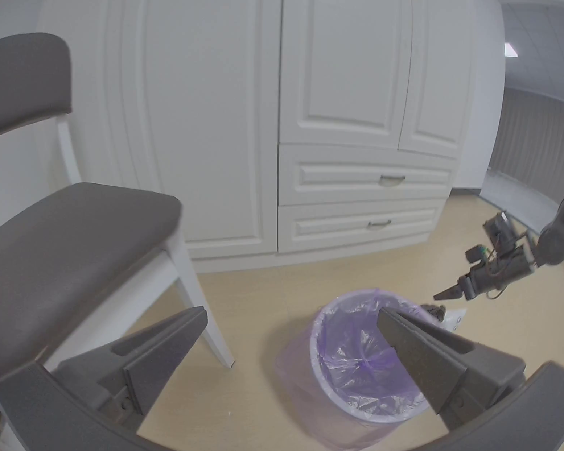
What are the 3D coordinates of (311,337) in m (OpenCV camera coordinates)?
(0.044, 0.171, 0.260)

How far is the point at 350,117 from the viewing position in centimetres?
45.4

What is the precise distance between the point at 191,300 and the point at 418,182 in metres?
0.793

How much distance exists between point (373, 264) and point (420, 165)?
1.427ft

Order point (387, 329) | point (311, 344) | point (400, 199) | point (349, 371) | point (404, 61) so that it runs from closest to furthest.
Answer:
1. point (387, 329)
2. point (311, 344)
3. point (349, 371)
4. point (404, 61)
5. point (400, 199)

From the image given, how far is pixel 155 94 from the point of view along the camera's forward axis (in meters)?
0.341

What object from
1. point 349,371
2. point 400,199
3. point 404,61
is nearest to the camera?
point 349,371

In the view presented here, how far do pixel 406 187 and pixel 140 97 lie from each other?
0.880 m

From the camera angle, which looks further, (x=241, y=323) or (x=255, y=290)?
(x=255, y=290)

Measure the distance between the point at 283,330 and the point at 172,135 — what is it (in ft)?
1.970

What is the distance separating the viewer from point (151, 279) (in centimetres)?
17.3

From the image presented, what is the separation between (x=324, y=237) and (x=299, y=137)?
0.358m

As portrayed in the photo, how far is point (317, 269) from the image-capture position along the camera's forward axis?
707 millimetres

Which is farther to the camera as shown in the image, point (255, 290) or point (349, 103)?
point (255, 290)

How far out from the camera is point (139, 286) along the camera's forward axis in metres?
0.156

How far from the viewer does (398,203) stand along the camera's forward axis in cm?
64.5

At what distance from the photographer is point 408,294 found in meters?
0.577

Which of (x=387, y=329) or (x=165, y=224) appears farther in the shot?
(x=165, y=224)

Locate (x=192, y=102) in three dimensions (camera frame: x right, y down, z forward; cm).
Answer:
(-21.7, -29.0, 37.4)

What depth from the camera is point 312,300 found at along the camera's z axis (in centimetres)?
58.8

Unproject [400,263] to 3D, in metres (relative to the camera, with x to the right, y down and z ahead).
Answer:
(0.511, 0.169, 0.718)

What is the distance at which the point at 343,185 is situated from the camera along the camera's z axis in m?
0.566

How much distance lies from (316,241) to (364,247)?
236 mm
